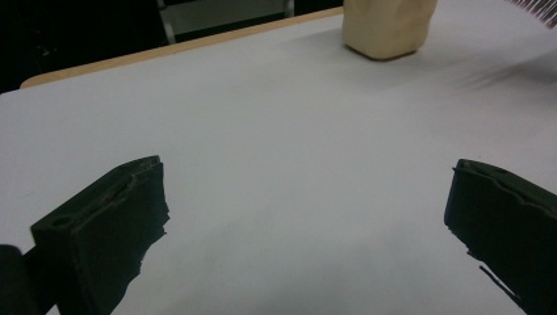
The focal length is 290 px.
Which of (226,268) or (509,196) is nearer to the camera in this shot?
(509,196)

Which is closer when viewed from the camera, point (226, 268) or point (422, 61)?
point (226, 268)

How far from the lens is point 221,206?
184mm

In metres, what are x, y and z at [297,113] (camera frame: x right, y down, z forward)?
(0.019, -0.040, 0.261)

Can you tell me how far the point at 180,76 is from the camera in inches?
12.94

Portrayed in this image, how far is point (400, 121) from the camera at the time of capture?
0.245 m

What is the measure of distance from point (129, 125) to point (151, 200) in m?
0.208

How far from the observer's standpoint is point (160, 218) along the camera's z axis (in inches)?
3.34

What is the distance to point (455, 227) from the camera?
8.7cm

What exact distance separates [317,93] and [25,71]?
128.8cm

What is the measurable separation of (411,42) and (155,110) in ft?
0.962

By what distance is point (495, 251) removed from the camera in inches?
2.91

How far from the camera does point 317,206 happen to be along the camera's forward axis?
0.594 feet

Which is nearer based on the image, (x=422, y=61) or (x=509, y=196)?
(x=509, y=196)

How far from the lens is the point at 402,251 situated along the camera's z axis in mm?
156

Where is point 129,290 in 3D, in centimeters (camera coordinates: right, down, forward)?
(-7.6, 6.9, 14.6)
